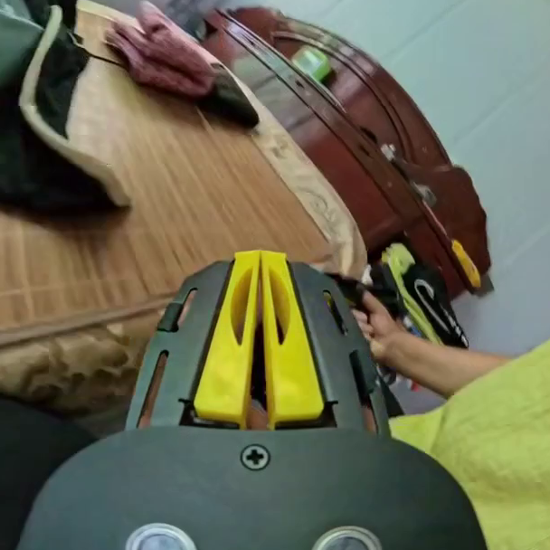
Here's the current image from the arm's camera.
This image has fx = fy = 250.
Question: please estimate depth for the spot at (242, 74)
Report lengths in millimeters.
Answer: 1158 mm

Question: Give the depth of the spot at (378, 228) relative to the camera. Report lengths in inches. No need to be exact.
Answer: 36 in

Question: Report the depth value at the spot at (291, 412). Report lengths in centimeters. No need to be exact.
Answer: 6 cm

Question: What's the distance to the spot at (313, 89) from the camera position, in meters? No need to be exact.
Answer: 1.04 m

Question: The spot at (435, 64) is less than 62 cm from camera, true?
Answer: No

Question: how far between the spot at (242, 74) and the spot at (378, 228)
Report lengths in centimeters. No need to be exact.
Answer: 113 cm

